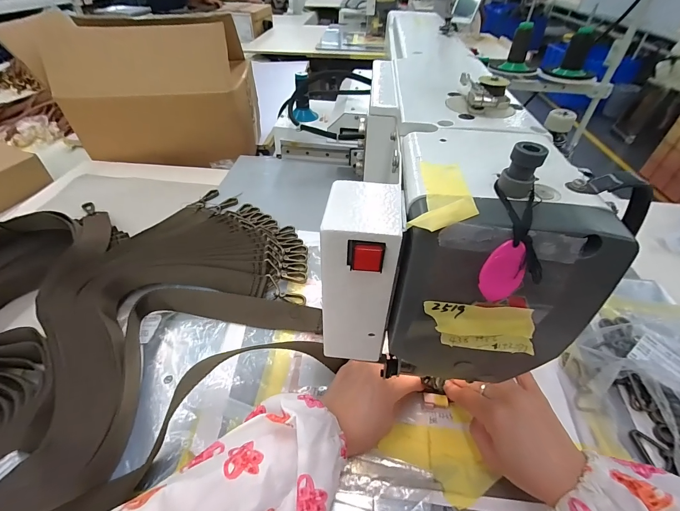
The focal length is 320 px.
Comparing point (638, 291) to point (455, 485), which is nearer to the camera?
point (455, 485)

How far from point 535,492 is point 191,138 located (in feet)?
2.701

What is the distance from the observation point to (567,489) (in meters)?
0.235

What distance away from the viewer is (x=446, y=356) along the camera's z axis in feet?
0.740

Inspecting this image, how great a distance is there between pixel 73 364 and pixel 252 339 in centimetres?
17.9

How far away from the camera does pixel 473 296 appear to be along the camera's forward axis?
179 mm

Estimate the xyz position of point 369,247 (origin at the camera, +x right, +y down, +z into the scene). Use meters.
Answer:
(0.016, -0.004, 0.167)

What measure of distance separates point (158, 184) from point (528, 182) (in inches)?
26.40

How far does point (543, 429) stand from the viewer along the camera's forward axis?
0.262 m

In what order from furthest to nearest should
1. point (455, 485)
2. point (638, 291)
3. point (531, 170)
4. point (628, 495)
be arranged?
point (638, 291) > point (455, 485) > point (628, 495) > point (531, 170)

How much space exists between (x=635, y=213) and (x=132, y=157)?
0.878 meters

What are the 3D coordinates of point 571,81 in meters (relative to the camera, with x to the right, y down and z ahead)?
(0.563, -0.422, 0.773)

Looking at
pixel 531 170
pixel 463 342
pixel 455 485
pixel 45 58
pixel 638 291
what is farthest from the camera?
pixel 45 58

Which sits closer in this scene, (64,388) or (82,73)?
(64,388)

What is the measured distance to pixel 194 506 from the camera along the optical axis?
8.28 inches

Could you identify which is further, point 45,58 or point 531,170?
point 45,58

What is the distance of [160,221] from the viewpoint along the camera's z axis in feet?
1.795

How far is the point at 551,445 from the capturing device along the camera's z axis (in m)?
0.254

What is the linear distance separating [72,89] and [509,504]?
0.962 meters

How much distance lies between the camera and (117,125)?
2.279 feet

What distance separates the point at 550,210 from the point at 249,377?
32.2 cm

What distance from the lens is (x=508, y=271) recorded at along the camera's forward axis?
0.516ft

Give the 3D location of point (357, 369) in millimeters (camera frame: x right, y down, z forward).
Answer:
(18, 115, 321)
